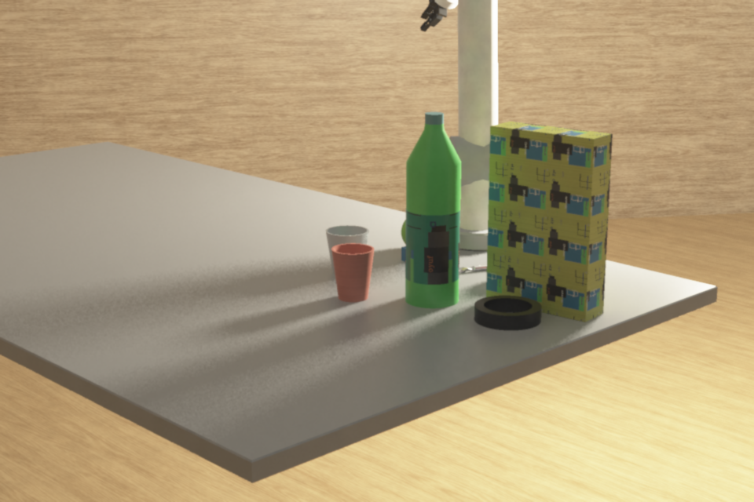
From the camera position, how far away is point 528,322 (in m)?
1.917

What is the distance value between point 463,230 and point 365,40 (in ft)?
10.163

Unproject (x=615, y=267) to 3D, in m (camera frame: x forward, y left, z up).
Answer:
(2.249, -0.429, -0.030)

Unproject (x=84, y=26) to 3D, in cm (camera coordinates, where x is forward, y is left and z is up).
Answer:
(511.4, 119.9, 92.2)

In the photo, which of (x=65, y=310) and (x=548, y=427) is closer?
(x=65, y=310)

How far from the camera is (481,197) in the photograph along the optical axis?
2.352 meters

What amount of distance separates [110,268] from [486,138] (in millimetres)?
730

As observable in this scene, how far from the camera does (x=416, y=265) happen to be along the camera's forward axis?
2.009 meters

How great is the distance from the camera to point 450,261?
2.008 metres

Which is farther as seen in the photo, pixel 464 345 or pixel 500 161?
pixel 500 161

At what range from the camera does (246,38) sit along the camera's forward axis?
5.241 m

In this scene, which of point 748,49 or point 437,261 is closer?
point 437,261

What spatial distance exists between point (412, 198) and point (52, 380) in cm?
62.0

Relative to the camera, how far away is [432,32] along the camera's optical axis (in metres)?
5.375

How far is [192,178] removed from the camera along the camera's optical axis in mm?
2994

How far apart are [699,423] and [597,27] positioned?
2516 mm

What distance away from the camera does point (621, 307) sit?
6.636 feet
